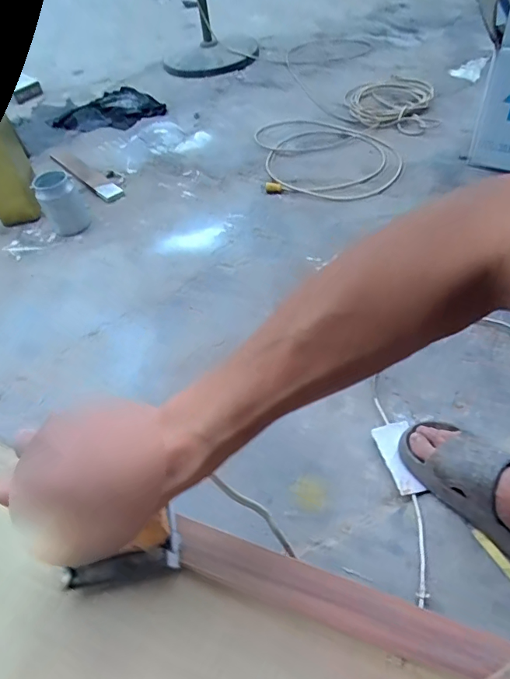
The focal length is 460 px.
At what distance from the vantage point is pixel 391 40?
1782 millimetres

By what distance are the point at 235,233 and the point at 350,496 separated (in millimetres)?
671

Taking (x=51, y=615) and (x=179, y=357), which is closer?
(x=51, y=615)

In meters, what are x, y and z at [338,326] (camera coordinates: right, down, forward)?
(0.048, -0.007, 0.261)

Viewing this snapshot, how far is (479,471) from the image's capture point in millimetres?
597

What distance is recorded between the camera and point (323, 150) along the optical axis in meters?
1.314

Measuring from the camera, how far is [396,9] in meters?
1.889

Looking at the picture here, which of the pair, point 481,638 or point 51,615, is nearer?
point 481,638

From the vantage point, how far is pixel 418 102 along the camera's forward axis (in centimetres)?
140.0

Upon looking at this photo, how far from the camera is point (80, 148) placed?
4.691ft

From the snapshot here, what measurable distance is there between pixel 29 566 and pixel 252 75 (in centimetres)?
178.2

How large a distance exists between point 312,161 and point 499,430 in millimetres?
868

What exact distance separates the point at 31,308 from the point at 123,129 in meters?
0.850

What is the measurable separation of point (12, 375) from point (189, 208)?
59.8 centimetres

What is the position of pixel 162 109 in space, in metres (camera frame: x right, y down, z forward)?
(-0.319, -0.796, 1.583)

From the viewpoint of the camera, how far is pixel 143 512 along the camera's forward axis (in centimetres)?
30.2

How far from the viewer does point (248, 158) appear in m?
1.322

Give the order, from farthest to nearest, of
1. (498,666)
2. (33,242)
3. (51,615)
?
(33,242)
(51,615)
(498,666)

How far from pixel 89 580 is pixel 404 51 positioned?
1931 mm

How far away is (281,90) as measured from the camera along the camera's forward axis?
1.583m

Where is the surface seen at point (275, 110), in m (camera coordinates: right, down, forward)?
(0.067, -0.743, 1.482)

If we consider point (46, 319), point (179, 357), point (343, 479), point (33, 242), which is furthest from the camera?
point (33, 242)

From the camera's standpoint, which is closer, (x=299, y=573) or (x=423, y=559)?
(x=299, y=573)
